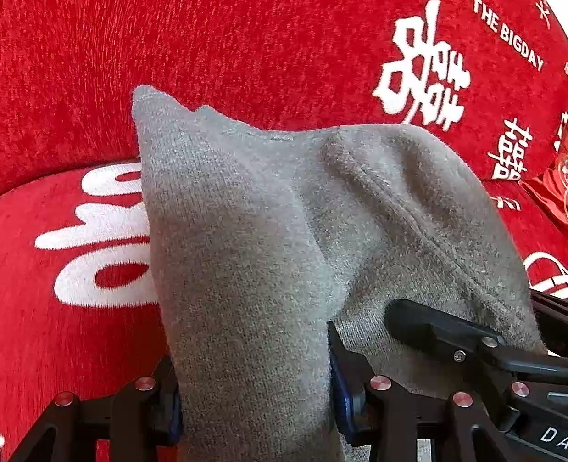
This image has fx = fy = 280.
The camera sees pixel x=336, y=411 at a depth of 0.07 m.
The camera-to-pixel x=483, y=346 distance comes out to 0.08 m.
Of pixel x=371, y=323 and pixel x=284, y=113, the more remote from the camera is pixel x=284, y=113.
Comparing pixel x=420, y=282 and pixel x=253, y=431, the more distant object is pixel x=420, y=282.
